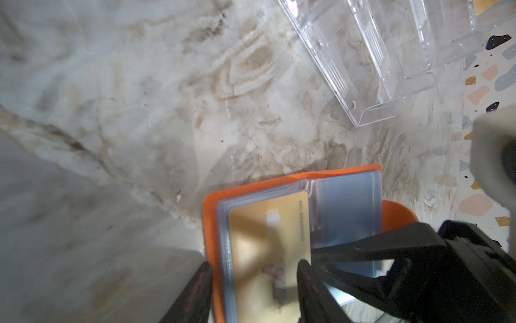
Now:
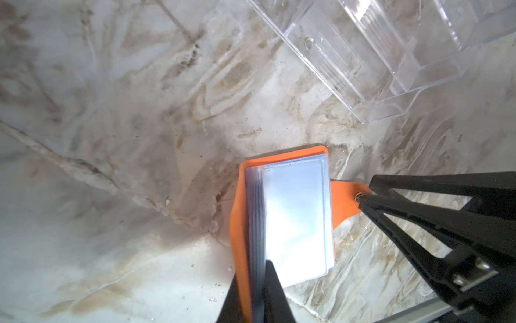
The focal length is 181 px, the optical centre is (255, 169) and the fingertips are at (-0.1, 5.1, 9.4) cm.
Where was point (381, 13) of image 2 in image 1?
[376, 30]
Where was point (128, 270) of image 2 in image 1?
[113, 305]
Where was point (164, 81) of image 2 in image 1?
[186, 44]
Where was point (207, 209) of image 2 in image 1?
[225, 209]
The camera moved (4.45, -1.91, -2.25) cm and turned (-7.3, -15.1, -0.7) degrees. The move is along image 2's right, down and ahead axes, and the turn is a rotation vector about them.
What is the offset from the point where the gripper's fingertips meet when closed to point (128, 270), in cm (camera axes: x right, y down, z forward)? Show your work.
Match in image 1: (113, 305)
Lens distortion: small
Without the rotation = (113, 305) rotated by (7.3, 15.1, 0.7) degrees = (184, 255)
Disparity in x = 184 - 128 = 56 px
Pixels from centre = 184 - 255 = -71 px
Depth = (focal length * move right - pixels from centre * move ahead) / disparity = (181 * 4.45 - (-71) * (-2.25)) / 56 = (805.45 - 159.75) / 56 = 645.7 / 56 = 11.5 cm
Right of the camera: about -8.0 cm
Down from the camera: about 6.0 cm
From the fingertips = (right, down, depth) - fingertips = (-8.0, 6.0, 11.5) - (-0.1, 5.1, 9.4) = (-7.9, 0.9, 2.1) cm
Between the fingers? no
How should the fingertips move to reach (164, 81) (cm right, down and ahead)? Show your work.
Match in image 1: (186, 44)
Lens distortion: small
Without the rotation = (186, 44) rotated by (7.3, 15.1, 0.7) degrees = (234, 16)
Disparity in x = 234 - 164 = 70 px
Pixels from centre = 234 - 255 = -21 px
Depth = (focal length * move right - pixels from centre * move ahead) / disparity = (181 * 4.45 - (-21) * (-2.25)) / 70 = (805.45 - 47.25) / 70 = 758.2 / 70 = 10.8 cm
Right of the camera: about -5.4 cm
Down from the camera: about -4.9 cm
From the fingertips = (right, down, depth) - fingertips = (-5.4, -4.9, 10.8) - (-0.1, 5.1, 9.4) = (-5.3, -10.0, 1.4) cm
Between the fingers? no
